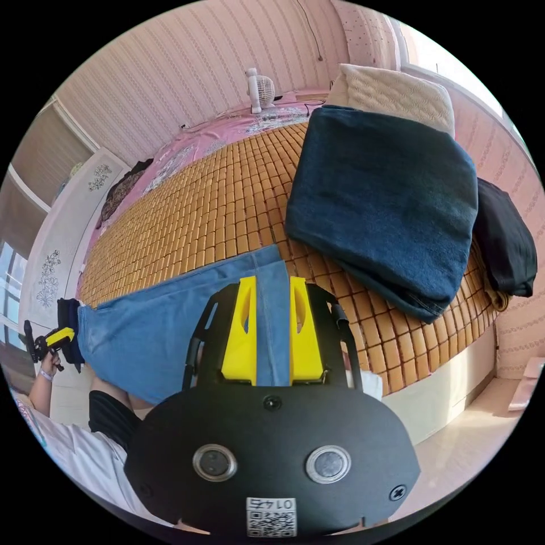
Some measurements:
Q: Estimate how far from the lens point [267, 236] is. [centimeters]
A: about 24.3 centimeters
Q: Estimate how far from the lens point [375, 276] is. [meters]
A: about 0.146 meters
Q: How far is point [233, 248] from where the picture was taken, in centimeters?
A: about 25.2 centimeters
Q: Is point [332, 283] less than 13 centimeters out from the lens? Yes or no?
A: no
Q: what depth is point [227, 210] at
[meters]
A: about 0.292 meters
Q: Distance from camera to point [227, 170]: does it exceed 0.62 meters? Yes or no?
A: no
